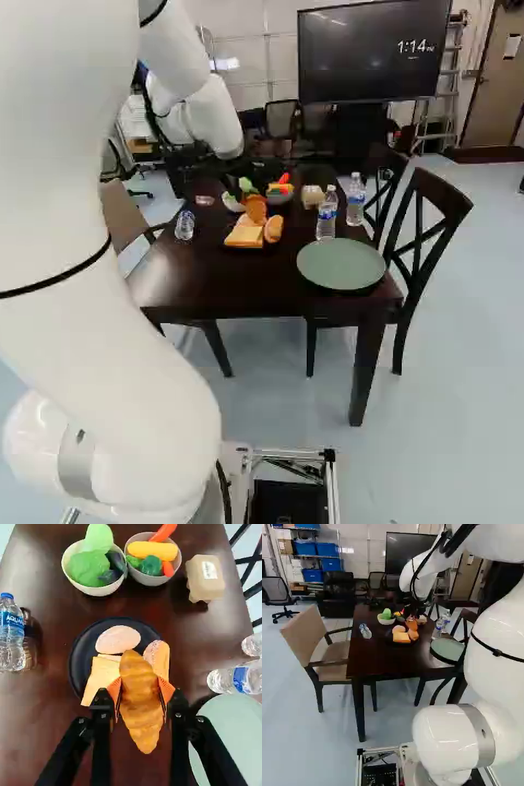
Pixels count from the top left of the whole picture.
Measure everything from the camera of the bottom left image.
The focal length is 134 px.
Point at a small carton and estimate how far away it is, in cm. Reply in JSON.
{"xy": [205, 577], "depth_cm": 37.8}
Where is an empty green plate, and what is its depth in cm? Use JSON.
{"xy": [241, 741], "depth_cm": 33.6}
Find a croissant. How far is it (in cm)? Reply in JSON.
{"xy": [142, 710], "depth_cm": 16.9}
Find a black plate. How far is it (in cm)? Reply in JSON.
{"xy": [79, 660], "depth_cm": 33.5}
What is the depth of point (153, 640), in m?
0.373
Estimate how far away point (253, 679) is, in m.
0.244
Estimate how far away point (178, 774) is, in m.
0.081
